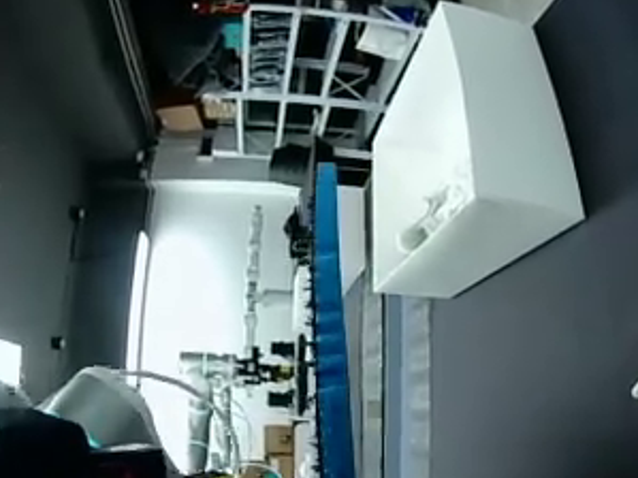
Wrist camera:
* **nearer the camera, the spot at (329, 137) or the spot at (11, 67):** spot at (11, 67)
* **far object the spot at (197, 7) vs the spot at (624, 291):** spot at (197, 7)
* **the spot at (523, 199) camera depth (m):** 0.4
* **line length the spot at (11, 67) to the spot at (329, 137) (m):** 3.3
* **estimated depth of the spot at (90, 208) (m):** 4.8
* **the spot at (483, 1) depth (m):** 2.4
